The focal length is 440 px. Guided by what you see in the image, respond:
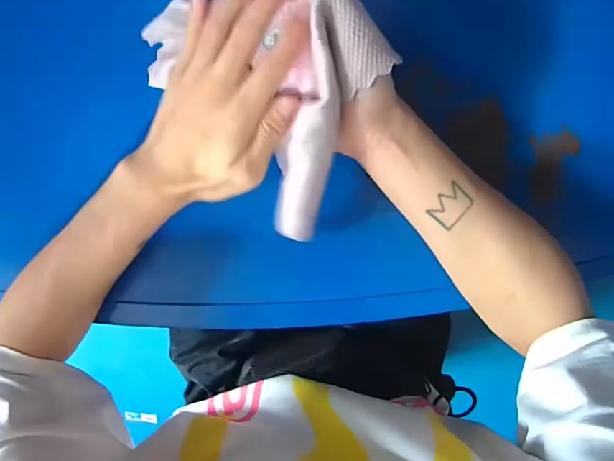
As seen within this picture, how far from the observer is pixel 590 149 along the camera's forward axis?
34.3cm

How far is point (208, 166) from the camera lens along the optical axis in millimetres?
276

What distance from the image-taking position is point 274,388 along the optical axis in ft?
1.46

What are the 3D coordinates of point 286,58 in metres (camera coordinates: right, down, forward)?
(-0.013, -0.111, 0.271)

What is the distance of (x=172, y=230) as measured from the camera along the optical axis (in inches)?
12.81

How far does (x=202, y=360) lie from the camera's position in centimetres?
54.7

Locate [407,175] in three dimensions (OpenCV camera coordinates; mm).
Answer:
(67, -35, 289)

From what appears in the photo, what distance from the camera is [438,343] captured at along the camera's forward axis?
612 millimetres

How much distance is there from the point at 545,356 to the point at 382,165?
0.19 metres

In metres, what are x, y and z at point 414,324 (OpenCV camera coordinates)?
(0.146, 0.132, 0.584)

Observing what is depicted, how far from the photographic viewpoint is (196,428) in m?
0.39

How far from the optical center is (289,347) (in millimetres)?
548

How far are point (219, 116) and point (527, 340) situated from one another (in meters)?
0.28

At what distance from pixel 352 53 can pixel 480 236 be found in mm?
149

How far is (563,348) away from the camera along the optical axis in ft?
0.88
